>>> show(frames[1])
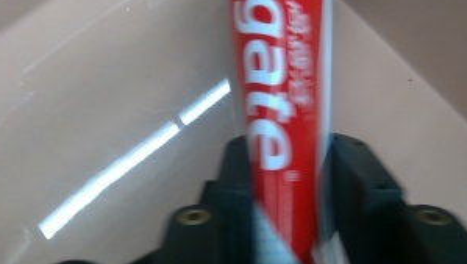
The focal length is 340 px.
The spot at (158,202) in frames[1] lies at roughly 11.9 centimeters from the camera.
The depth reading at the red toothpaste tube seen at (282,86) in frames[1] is 7.9 centimeters.
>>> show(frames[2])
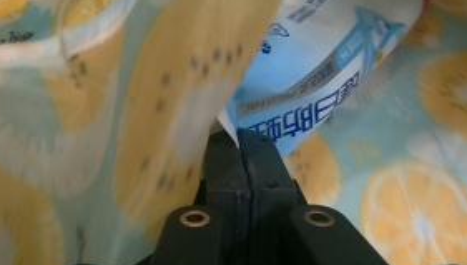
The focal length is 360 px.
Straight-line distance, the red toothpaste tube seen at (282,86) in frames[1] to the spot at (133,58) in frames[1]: 7.3 centimeters.
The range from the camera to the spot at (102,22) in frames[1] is 13.5 centimeters.
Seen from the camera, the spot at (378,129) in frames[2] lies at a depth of 14.8 centimeters.
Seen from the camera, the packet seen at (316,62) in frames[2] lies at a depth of 11.5 centimeters.
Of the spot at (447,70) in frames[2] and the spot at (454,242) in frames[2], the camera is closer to the spot at (454,242) in frames[2].
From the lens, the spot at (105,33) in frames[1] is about 13.4 centimeters away.
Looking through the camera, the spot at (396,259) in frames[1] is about 7.1 centimeters away.
